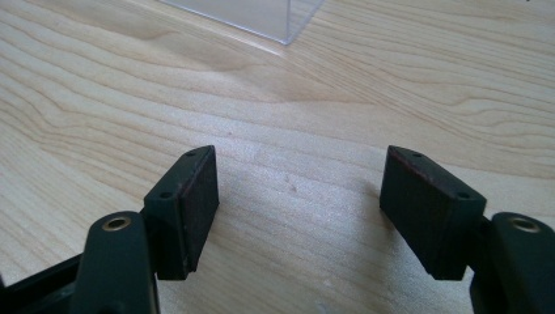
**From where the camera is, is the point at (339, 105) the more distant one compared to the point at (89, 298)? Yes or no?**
yes

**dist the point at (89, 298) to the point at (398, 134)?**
roughly 119 millimeters

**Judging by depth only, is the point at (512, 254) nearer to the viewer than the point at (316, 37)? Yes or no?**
yes

